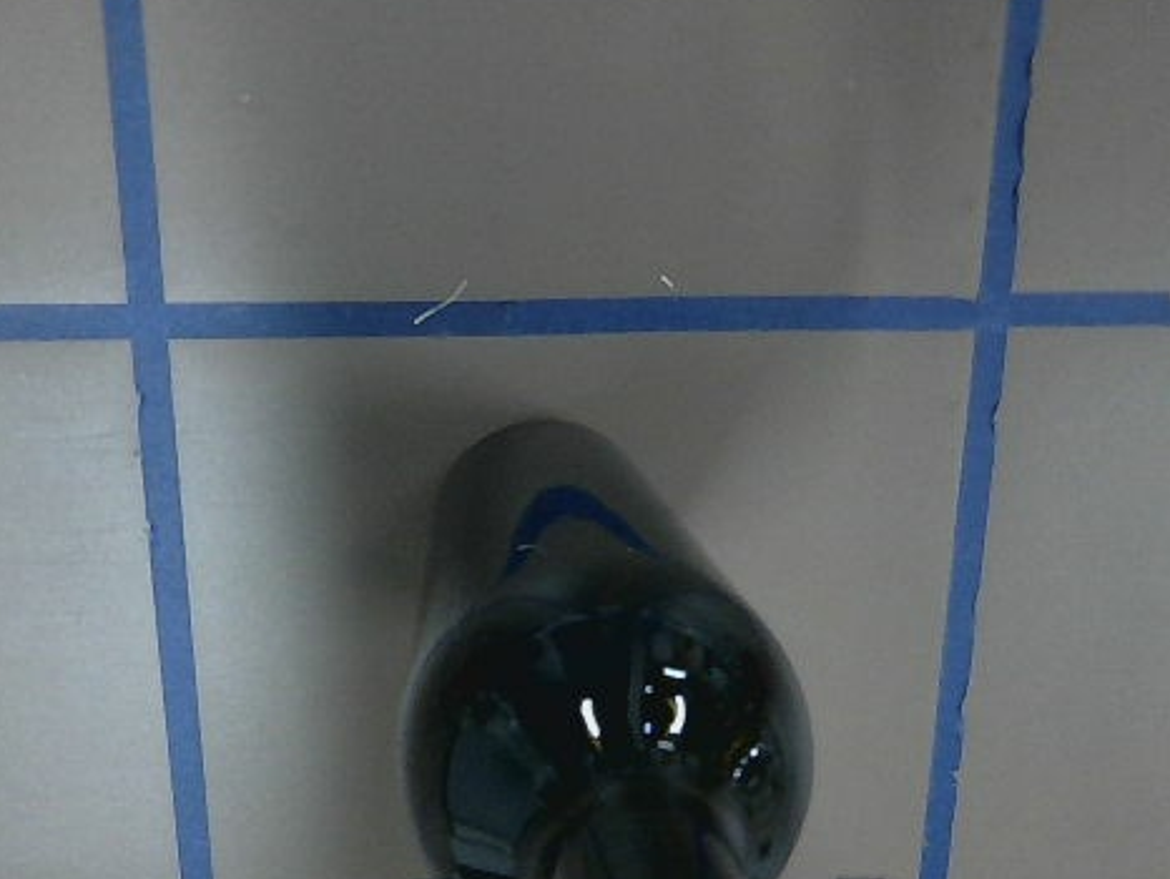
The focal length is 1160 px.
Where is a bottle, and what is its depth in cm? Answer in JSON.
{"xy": [606, 732], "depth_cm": 17.7}
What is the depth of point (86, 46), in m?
0.30
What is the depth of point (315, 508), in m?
0.34
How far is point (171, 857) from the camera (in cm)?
36.2
